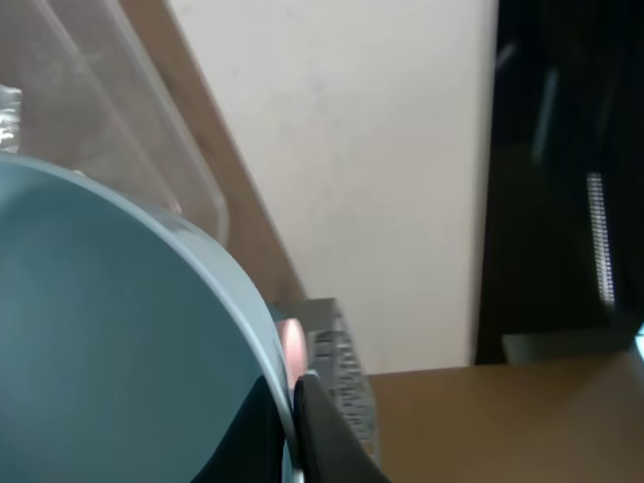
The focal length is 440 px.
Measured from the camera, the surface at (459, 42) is 22 in away.
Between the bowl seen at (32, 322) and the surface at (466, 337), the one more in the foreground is the bowl seen at (32, 322).
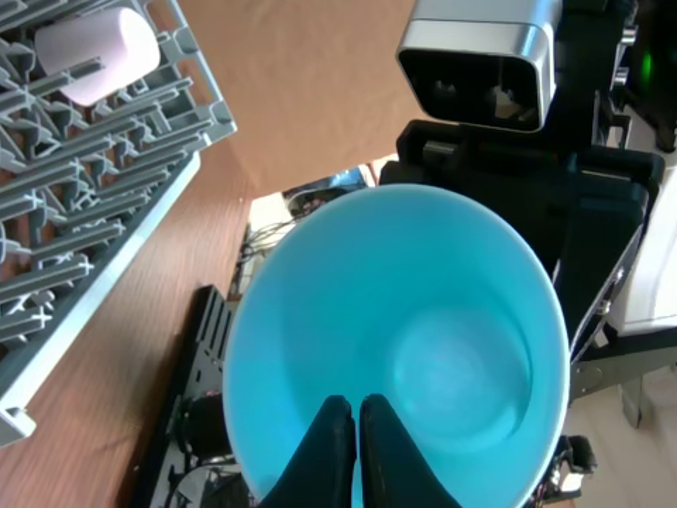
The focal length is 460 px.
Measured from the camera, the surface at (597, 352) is 12 in away.
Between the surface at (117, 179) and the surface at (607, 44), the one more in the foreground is the surface at (607, 44).
